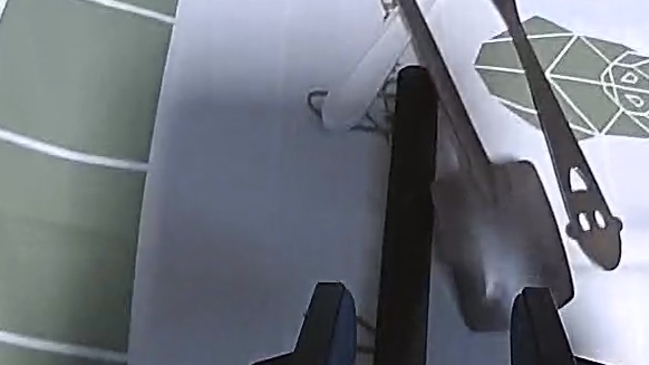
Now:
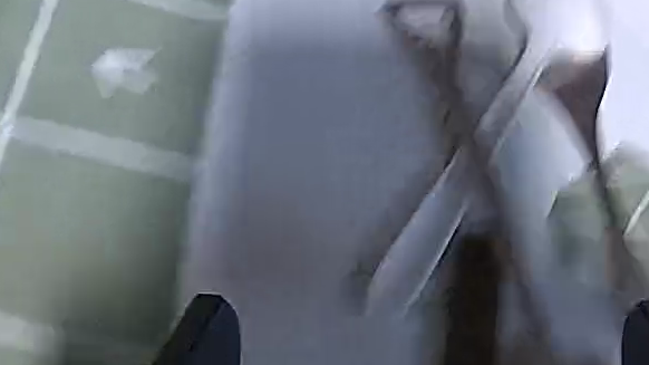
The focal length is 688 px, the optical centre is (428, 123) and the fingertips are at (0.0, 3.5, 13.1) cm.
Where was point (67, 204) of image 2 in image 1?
[62, 43]
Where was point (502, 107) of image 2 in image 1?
out of view
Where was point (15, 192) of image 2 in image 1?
[15, 34]
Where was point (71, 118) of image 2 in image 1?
out of view
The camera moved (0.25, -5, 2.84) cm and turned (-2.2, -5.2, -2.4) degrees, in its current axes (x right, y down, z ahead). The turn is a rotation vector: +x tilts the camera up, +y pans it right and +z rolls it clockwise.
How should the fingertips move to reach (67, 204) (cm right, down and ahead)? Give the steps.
In image 1: (62, 43)
Lens distortion: too large to triangulate
Depth by eye ≈ 14.2 cm
Right of the camera ≈ -8.3 cm
Down from the camera ≈ 1.9 cm
Offset = (right, down, depth) - fingertips = (-8.3, 1.9, 14.2) - (0.0, 3.5, 13.1) = (-8.3, -1.6, 1.1) cm
Would closing now pinch that exact spot? no
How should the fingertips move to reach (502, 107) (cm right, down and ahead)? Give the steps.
In image 1: out of view, so can't triangulate
Depth by eye ≈ 19.2 cm
Right of the camera = (x - centre x) × depth / focal length = (502 - 428) × 19.2 / 688 = 2.1 cm
Down from the camera = (y - centre y) × depth / focal length = (107 - 123) × 19.2 / 688 = -0.4 cm
Offset = (right, down, depth) - fingertips = (2.1, -0.4, 19.2) - (0.0, 3.5, 13.1) = (2.1, -3.9, 6.1) cm
Would closing now pinch that exact spot? no
